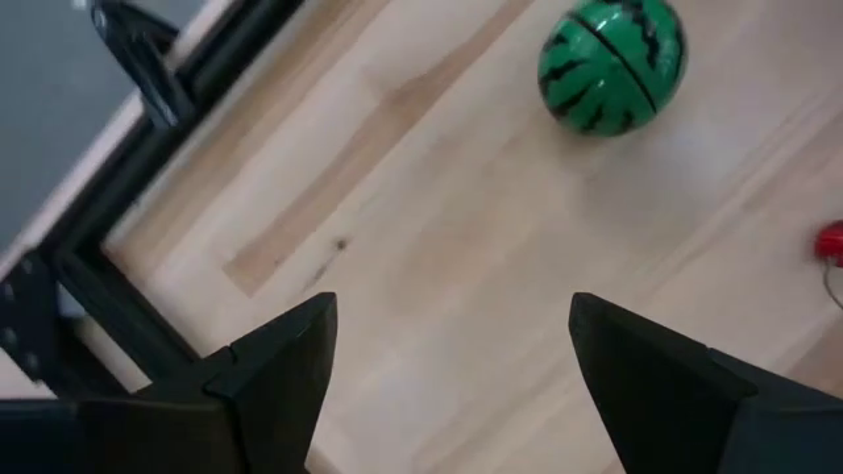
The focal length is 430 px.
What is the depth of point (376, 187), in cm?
24.3
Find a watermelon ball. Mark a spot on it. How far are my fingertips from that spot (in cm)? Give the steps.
Where the fingertips would meet: at (463, 315), depth ≈ 11.0 cm
Watermelon ball: at (613, 52), depth ≈ 16.7 cm
Ahead = object depth − fingertip depth = 16.7 − 11.0 = 5.7 cm
Right of the fingertips ≈ 6.4 cm
Down from the fingertips ≈ -9.4 cm
Straight-line distance = √(ahead² + right² + down²) = √(5.7² + 6.4² + (-9.4)²) = 12.7 cm
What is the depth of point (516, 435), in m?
0.24
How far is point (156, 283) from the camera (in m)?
0.27
